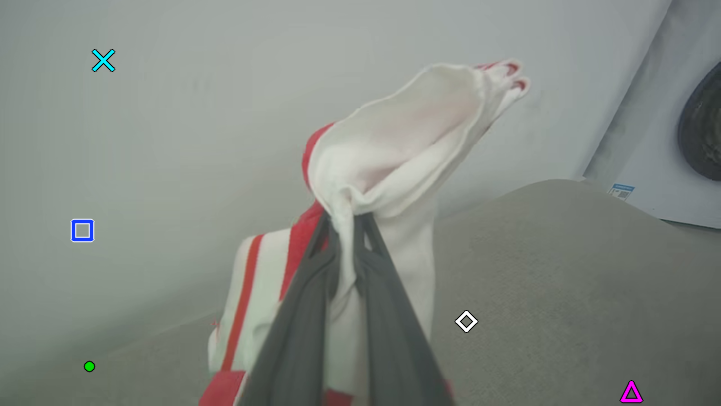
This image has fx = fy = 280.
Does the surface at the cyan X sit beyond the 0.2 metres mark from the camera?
Yes
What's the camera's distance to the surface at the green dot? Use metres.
0.299
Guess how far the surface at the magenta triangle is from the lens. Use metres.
0.263
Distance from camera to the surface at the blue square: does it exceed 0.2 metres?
Yes
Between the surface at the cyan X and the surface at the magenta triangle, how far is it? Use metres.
0.662
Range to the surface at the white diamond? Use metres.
0.335
